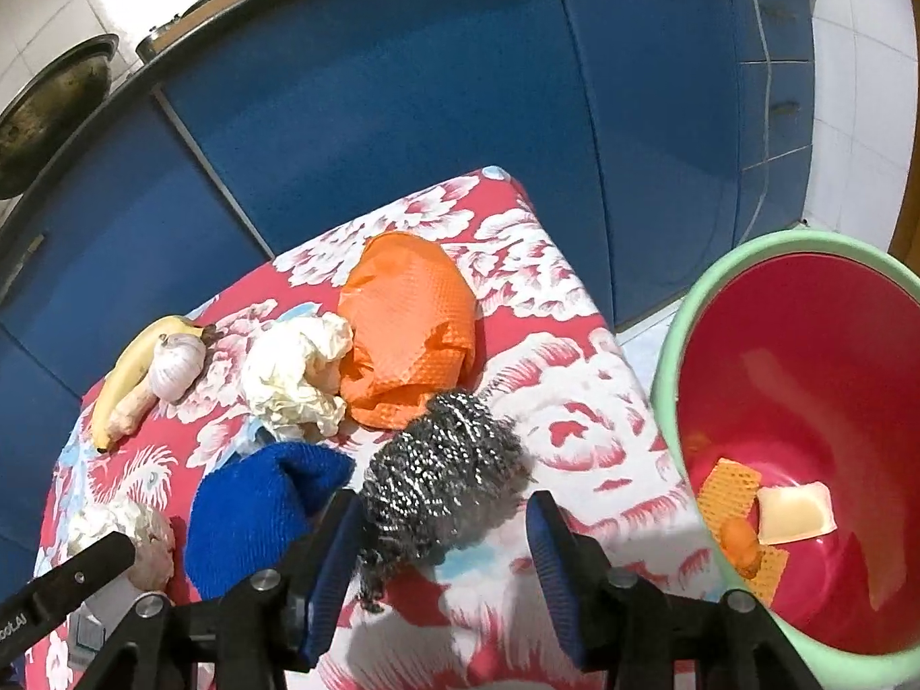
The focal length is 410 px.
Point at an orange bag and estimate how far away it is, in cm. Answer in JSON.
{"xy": [407, 301], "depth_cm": 17.5}
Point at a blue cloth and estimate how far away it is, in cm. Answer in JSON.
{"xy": [249, 508], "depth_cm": 14.7}
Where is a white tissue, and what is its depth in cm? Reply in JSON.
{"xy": [290, 381], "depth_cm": 16.6}
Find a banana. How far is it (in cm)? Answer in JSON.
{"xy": [133, 362], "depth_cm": 29.5}
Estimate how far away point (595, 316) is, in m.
0.181
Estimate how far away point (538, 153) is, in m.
0.474
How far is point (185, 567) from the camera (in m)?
0.149
